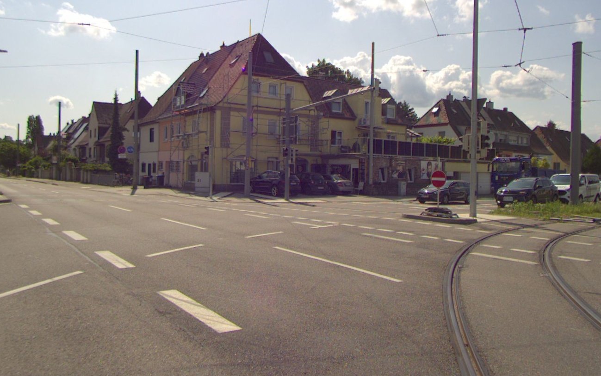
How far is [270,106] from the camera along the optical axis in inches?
1439

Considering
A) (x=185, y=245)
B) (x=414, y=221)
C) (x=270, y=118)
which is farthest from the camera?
(x=270, y=118)

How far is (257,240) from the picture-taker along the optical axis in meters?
8.74

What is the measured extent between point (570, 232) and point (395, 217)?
461 centimetres

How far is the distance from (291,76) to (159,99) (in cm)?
1619

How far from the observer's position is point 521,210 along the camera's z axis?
1994 cm

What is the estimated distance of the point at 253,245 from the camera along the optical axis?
816cm

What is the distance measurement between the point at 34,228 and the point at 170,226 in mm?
2854

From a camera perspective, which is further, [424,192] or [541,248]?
[424,192]

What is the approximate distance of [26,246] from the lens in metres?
7.12

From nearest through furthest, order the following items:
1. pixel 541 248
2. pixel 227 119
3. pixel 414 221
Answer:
1. pixel 541 248
2. pixel 414 221
3. pixel 227 119

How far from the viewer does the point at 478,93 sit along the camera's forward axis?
18157 millimetres

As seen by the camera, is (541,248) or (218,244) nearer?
(218,244)

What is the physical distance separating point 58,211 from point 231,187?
766 inches

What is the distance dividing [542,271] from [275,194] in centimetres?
2106

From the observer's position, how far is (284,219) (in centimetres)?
1297

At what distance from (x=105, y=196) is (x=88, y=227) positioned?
1137 cm

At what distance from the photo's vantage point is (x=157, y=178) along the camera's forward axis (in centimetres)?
3722

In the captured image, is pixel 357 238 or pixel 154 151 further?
pixel 154 151

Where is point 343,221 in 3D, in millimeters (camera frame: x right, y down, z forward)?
(1213, 900, 13269)

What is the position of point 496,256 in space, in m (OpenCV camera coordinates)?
(3.40, 1.15, 8.38)

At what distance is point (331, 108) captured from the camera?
40.4 metres

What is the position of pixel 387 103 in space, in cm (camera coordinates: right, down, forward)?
(838, -797, 4521)
